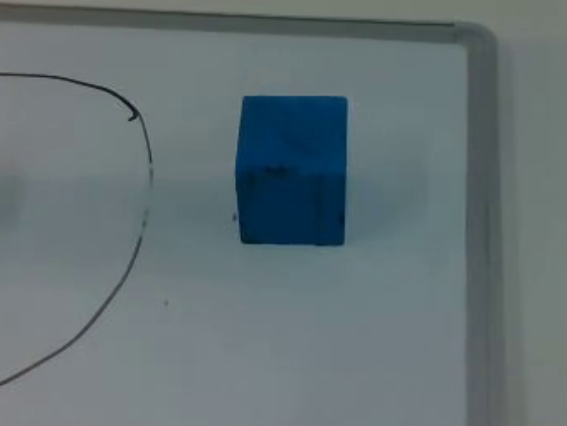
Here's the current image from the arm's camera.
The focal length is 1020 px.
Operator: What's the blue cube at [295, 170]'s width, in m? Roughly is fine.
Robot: 0.05 meters
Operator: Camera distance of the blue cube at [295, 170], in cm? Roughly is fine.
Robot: 44 centimeters
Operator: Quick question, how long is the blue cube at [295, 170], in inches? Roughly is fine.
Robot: 3 inches
